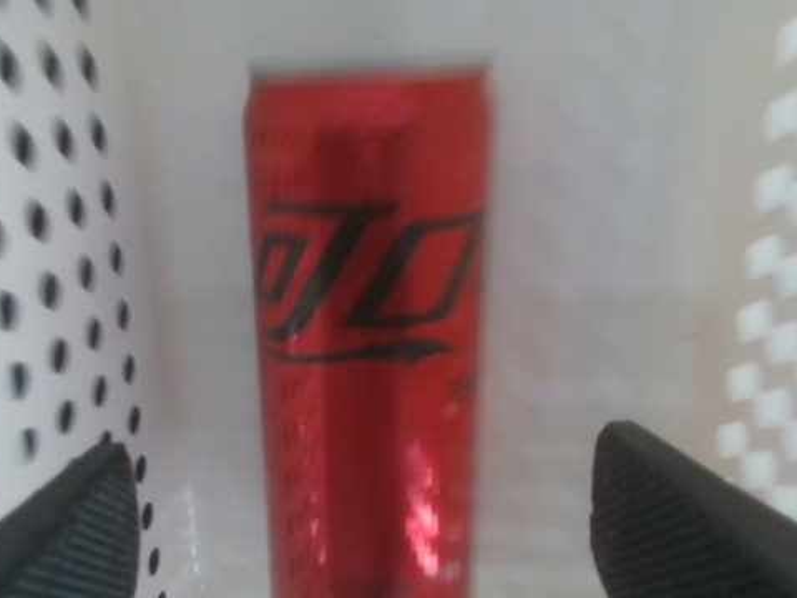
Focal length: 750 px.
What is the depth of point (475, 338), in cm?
20.7
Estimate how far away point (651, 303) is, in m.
0.209
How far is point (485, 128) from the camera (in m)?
0.198
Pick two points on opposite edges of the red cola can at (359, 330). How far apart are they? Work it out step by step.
True size ≈ 5.8 cm
Opposite edges: (258, 330), (477, 330)
Size in the image = 477 - 258 = 219 px
